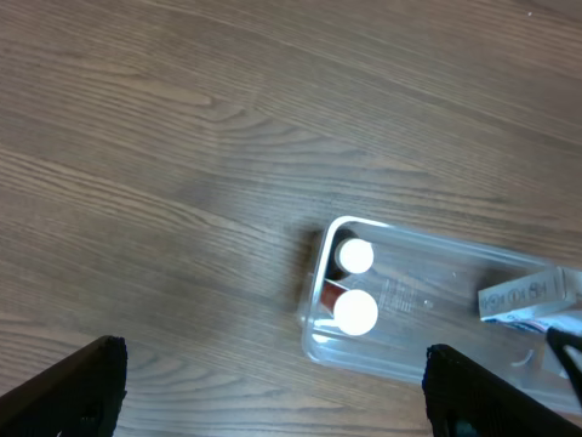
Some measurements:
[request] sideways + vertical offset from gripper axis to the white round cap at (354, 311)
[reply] 6.1 centimetres to the right; 12.2 centimetres down
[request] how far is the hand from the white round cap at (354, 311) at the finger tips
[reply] 21.7 centimetres
